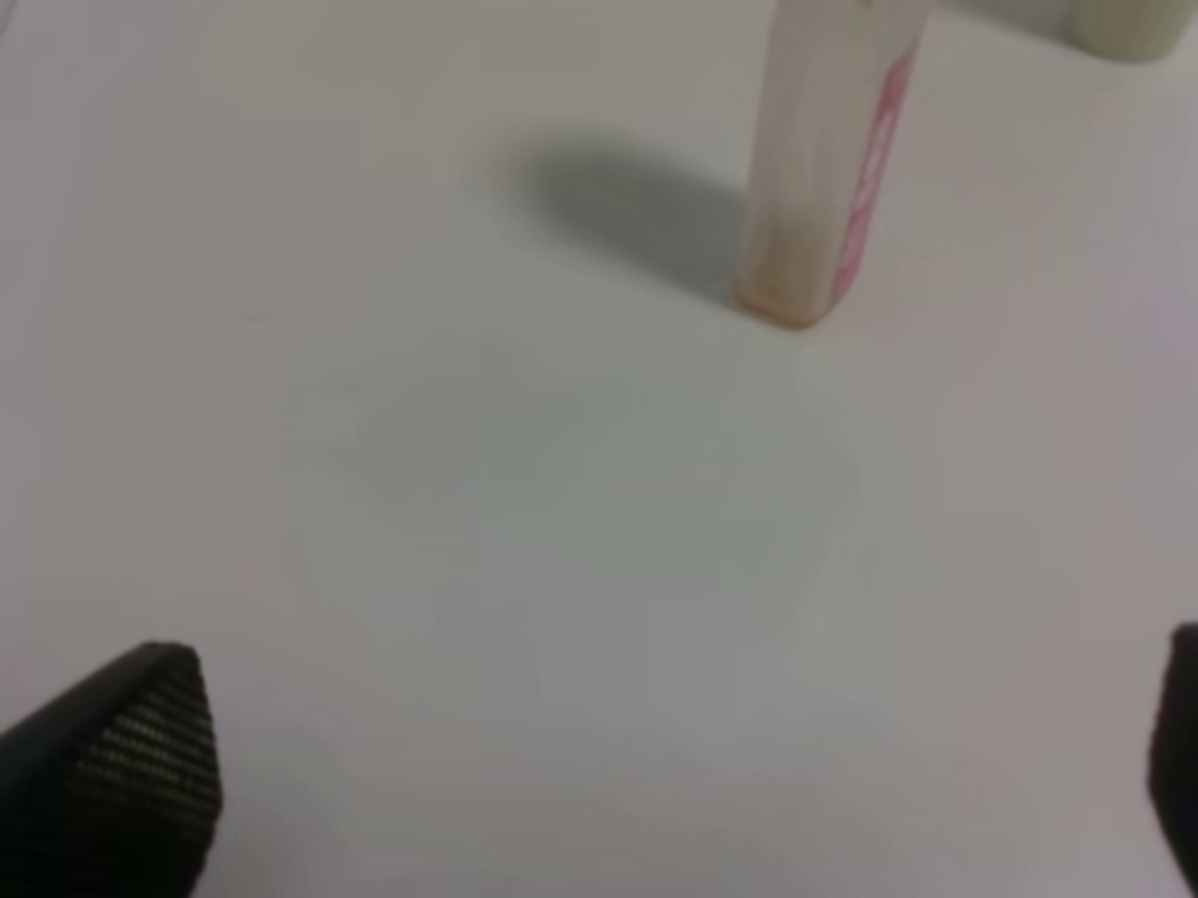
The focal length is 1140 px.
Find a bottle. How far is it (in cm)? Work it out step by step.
Location: (824, 169)
Edge pixels: (754, 135), (884, 171)
Size in pixels = sqrt((884 - 754)^2 + (171 - 135)^2) = 135 px
Real size: about 4.2 cm
Distance from the camera = focal length * real size / size in pixels = 1140 * 4.2 / 135 = 35.5 cm
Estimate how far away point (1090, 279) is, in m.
0.39
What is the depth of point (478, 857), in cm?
27.0
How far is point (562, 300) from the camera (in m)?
0.38
